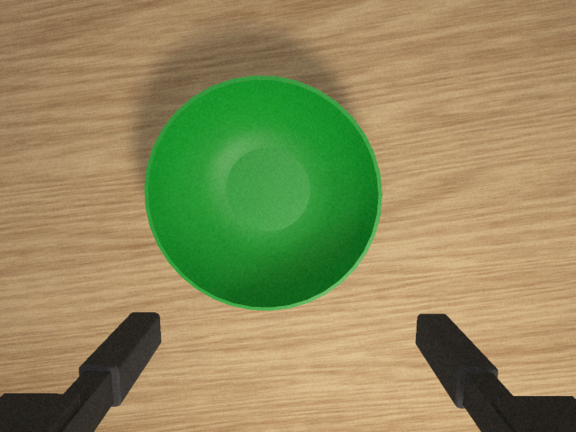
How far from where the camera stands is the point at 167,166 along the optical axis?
0.307 m

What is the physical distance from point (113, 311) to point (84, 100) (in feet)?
0.681

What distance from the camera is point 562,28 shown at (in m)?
0.317

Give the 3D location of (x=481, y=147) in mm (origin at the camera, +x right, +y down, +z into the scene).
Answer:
(176, -62, 339)

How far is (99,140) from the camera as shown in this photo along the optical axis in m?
0.346

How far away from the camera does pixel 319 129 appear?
0.315m

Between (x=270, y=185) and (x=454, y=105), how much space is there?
0.179 meters

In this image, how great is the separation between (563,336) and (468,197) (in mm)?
178

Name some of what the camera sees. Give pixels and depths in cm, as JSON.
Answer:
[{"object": "bowl", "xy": [263, 193], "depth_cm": 34.9}]

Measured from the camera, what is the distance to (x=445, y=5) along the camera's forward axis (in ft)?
1.034

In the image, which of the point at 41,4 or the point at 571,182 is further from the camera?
the point at 571,182

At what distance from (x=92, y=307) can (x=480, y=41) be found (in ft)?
1.451

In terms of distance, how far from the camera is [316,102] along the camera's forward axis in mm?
288

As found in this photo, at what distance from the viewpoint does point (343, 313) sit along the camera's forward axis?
0.378 meters

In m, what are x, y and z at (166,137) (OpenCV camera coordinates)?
(-0.093, -0.061, 0.289)

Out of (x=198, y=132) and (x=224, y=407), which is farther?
(x=224, y=407)

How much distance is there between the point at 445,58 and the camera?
32.4 centimetres

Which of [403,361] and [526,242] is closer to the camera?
[526,242]
